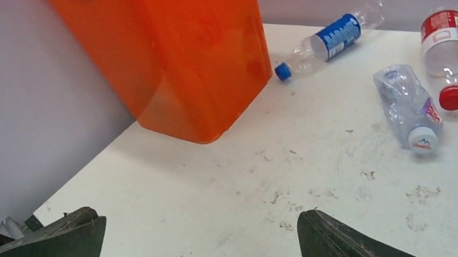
Pick the nearer of the orange bin and the bottle at <319, 48>. Answer in a sentence. Looking at the orange bin and the bottle at <319, 48>, what sits nearer the lens is the orange bin.
Compare the blue label at <338, 35> with the bottle at <319, 48> and say which is bigger. Answer in a sentence. Physically, out of the bottle at <319, 48> and the blue label at <338, 35>, the larger is the bottle.
Would the bottle at <319, 48> make it through a 0.037 m-wide passage? Answer yes or no. no
Give me the depth of the blue label at <338, 35>. Answer in a sentence. The camera is separated from the blue label at <338, 35> by 0.659 m.
the blue label at <338, 35>, width
Answer in a sentence. In reality, the blue label at <338, 35> is 0.053 m wide.
